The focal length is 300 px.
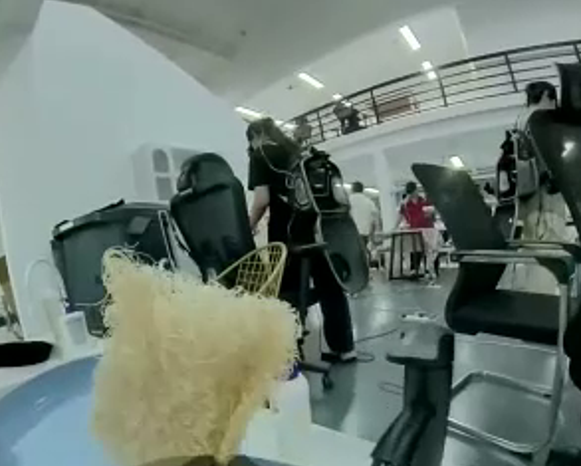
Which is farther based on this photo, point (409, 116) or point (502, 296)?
point (409, 116)

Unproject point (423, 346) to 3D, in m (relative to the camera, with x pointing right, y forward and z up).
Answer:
(0.105, 0.217, -0.082)

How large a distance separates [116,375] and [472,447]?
120.5cm

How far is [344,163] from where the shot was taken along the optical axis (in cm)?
621.3

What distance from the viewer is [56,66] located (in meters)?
2.138

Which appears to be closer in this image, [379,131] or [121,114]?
[121,114]

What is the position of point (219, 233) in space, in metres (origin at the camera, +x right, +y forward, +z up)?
(-0.308, 1.297, 0.006)

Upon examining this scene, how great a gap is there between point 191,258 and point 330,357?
1.019 meters

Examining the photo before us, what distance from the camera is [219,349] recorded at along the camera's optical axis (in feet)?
0.310

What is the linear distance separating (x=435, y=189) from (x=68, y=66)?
3.081 m

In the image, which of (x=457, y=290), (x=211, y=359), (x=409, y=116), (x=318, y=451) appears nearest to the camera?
(x=211, y=359)

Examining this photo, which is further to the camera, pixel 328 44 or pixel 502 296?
pixel 328 44

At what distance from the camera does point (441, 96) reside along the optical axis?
5.101 m

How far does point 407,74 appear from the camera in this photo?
545.3cm

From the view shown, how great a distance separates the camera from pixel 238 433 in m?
0.091

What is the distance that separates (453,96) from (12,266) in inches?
249.22

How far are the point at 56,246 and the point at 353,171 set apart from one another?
557.4cm

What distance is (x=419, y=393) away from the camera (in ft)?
0.700

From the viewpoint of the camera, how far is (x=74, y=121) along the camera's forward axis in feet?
7.248

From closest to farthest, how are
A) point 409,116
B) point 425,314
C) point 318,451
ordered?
point 318,451 < point 425,314 < point 409,116

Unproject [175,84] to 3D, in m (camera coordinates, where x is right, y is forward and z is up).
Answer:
(-1.252, 3.308, 1.792)

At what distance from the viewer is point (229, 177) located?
46.41 inches

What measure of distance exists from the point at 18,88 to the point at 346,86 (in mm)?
5837
